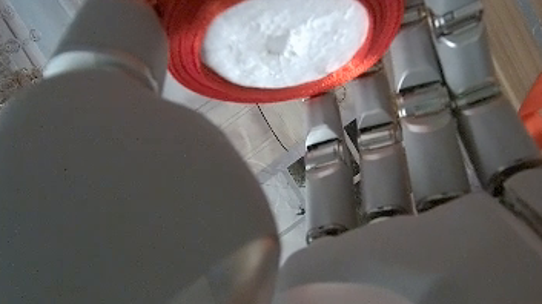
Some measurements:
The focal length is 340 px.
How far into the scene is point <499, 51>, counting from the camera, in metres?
I'd estimate 0.40 m.
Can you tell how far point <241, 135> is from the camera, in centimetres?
61 cm from the camera.
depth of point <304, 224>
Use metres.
About 0.60 m from the camera.
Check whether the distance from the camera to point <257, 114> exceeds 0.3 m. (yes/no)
yes
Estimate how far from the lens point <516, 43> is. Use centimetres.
Approximately 37 cm.
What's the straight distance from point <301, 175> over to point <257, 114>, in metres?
My estimate is 0.13 m.
